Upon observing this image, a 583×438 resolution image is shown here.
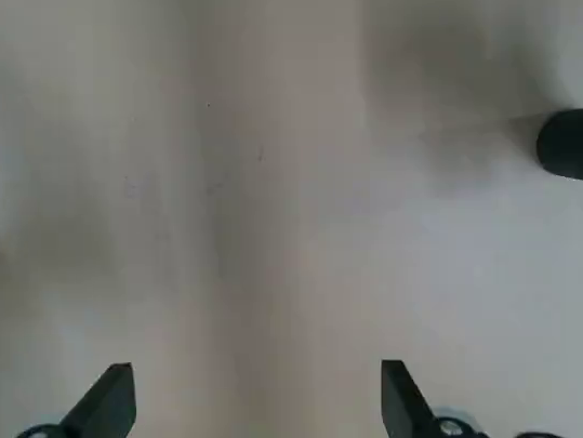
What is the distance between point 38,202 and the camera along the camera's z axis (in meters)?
0.59

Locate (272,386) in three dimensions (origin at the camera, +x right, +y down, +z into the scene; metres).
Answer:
(-0.031, 0.269, 0.672)

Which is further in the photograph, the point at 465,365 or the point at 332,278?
the point at 465,365

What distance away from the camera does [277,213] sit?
61.7cm

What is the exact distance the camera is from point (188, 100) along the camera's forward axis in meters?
0.58

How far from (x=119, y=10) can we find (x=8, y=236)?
1.173ft

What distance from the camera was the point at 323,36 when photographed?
571 millimetres

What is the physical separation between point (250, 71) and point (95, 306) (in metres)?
0.42

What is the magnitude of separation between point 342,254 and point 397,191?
4.88 inches

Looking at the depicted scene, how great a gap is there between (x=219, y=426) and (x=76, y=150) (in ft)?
1.59

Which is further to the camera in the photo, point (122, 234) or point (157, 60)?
point (122, 234)

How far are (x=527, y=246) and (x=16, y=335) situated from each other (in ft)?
2.61

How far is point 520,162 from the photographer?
623mm

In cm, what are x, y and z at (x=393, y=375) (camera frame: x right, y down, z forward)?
(3.0, 4.7, 12.6)

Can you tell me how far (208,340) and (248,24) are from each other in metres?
0.47

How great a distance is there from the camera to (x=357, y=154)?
1.989 feet

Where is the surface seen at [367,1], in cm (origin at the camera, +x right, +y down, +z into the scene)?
(10.3, -29.5, 56.5)

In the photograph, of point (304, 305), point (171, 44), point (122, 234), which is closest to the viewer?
point (171, 44)

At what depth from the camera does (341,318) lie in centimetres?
65.6

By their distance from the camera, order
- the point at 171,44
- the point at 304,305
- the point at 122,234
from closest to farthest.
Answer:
the point at 171,44 → the point at 122,234 → the point at 304,305

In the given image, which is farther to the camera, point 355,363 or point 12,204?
point 355,363

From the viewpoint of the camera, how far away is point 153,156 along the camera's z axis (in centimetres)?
58.9

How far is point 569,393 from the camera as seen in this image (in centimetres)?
70.6
